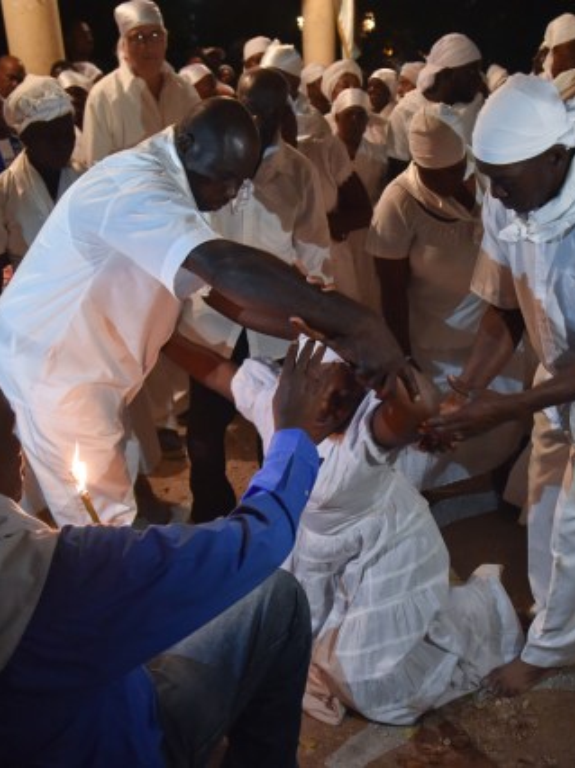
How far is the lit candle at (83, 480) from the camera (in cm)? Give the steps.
Edges: (75, 444), (96, 524)
Real span ≈ 20.6 cm
Span in the image = √((96 − 75)² + (524 − 444)²) = 83 px
Focal length ≈ 790 px
Distance = focal length × real span ÷ span in the image = 790 × 20.6 ÷ 83 = 196.1 cm
